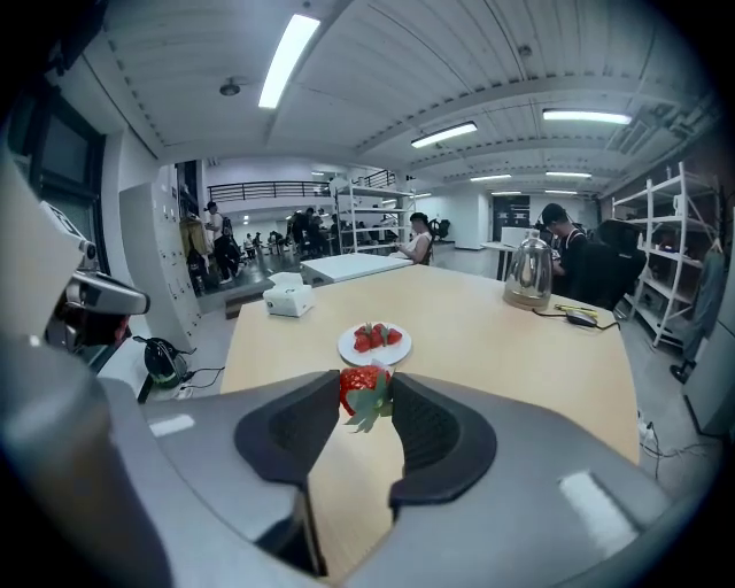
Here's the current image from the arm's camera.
i need the depth for the spot at (329, 249)
Reply in plain English. The spot at (329, 249) is at a depth of 465.3 cm.
Is the metal kettle nearer than 80 cm to the camera or not? If something is missing from the image, reply can't see it. yep
what's the real distance the spot at (277, 294) to the strawberry seen at (364, 385)
Reply in plain English. If something is missing from the image, reply can't see it. The estimated distance from the strawberry seen at (364, 385) to the spot at (277, 294) is 48.3 cm.
